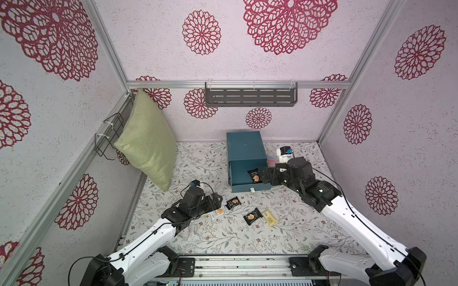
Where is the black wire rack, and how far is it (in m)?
(105, 143), 0.770 m
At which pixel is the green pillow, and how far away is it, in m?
(153, 151), 0.858 m
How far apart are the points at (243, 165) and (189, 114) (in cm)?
49.5
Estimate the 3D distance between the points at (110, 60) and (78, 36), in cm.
17.0
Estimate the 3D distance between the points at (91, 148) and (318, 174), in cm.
115.1
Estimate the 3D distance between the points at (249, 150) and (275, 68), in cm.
44.5
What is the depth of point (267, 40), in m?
0.81
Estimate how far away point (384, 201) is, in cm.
77.9
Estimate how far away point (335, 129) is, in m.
1.13
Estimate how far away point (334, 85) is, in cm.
96.2
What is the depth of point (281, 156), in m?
0.66
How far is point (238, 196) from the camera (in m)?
0.96
